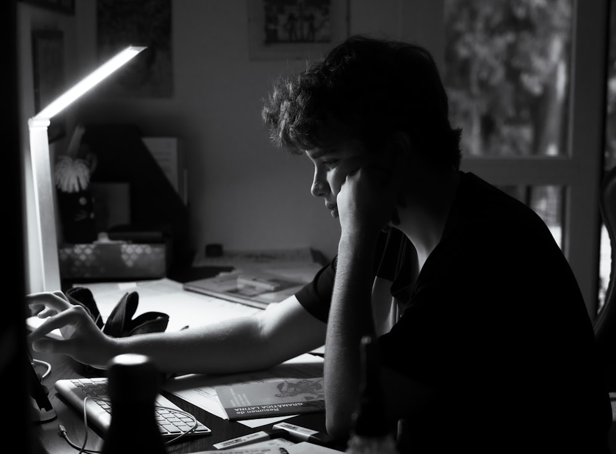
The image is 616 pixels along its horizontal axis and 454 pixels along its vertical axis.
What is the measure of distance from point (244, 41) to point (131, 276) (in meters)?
0.92

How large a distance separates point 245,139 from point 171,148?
0.91 feet

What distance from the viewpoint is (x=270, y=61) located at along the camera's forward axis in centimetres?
247

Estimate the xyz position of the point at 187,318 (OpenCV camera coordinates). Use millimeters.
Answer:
(-278, 210, 1641)

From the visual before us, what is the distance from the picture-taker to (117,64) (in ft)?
4.77

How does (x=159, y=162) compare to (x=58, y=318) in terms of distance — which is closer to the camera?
(x=58, y=318)

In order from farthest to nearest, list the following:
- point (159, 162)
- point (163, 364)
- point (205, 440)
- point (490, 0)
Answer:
point (490, 0)
point (159, 162)
point (163, 364)
point (205, 440)

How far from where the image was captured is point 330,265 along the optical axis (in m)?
1.41

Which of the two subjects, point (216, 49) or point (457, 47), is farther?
point (457, 47)

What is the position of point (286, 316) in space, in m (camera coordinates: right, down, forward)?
(-0.04, 0.18, 1.40)

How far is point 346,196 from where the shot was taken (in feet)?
3.78

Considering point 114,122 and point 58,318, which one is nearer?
point 58,318

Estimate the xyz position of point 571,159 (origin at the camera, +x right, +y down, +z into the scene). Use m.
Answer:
(0.94, -0.24, 2.54)

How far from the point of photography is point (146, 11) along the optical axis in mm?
2408

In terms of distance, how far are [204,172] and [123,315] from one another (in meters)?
1.22

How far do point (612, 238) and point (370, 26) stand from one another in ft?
4.12

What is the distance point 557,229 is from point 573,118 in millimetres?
457

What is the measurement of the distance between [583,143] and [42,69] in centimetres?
181

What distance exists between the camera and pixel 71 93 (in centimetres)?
145

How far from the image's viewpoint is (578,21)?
2449 mm

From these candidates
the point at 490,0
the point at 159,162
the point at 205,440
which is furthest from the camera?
the point at 490,0

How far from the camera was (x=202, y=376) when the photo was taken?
1.31 m

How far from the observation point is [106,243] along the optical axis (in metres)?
2.06
